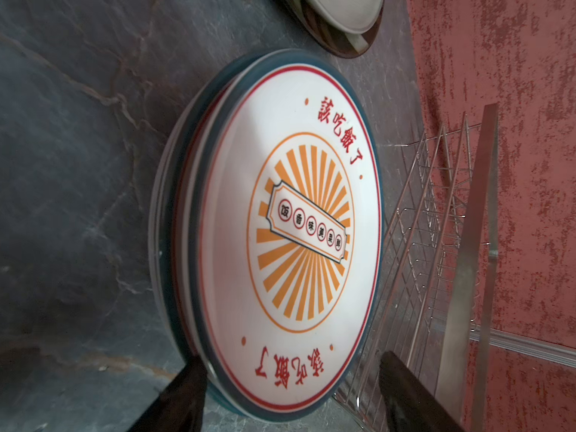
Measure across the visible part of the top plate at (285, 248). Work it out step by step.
Actual size ≈ 17.0 cm
Edge pixels: (265, 419), (304, 52)
Size in the image = √((304 - 265)² + (419 - 52)²) = 369 px
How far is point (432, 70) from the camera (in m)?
0.446
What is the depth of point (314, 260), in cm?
16.4
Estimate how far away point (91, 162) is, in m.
0.103
